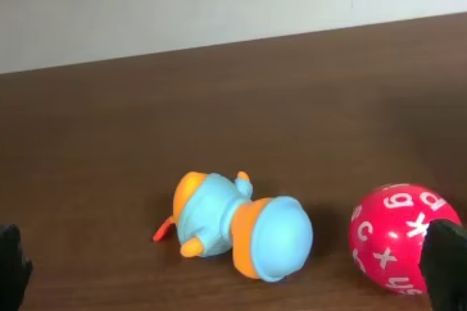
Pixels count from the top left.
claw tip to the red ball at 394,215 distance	0.169m
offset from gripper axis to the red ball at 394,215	right: 0.093m / down: 0.090m
